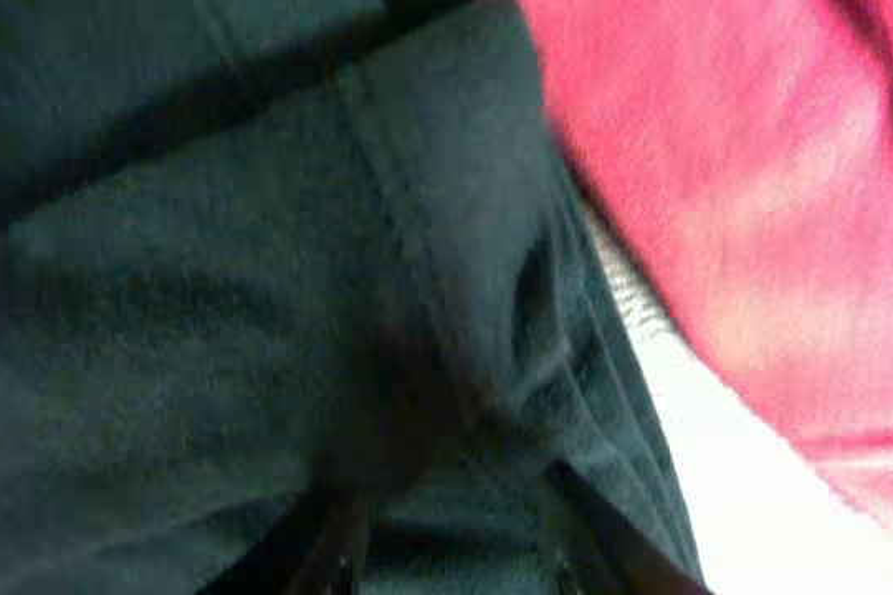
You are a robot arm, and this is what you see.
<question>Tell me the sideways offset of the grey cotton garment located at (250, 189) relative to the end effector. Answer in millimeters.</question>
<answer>Left: 29mm.</answer>
